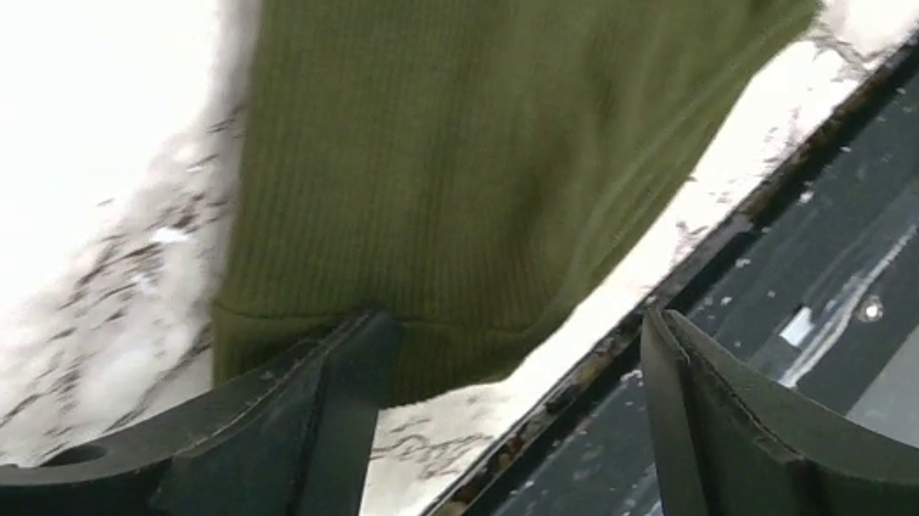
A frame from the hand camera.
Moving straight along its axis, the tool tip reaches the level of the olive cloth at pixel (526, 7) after five centimetres.
